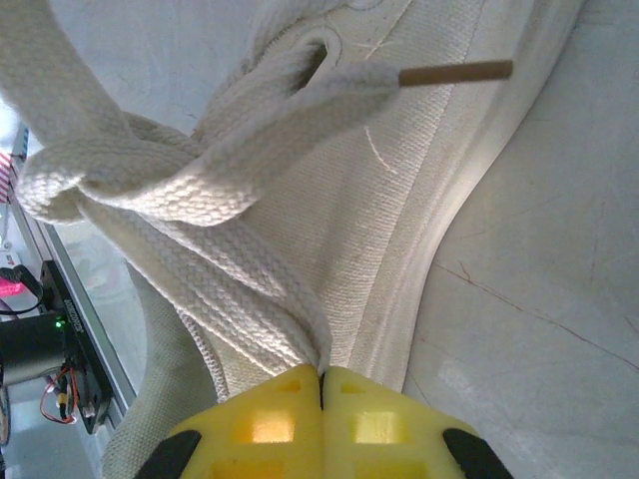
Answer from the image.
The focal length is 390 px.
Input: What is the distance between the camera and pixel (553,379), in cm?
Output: 11.8 centimetres
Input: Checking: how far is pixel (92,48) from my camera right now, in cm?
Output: 33.9 centimetres
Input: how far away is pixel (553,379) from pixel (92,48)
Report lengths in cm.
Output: 40.6 centimetres
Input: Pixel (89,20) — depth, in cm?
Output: 34.0 centimetres
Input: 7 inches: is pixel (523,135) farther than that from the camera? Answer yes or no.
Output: no
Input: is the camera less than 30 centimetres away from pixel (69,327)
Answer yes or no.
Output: no
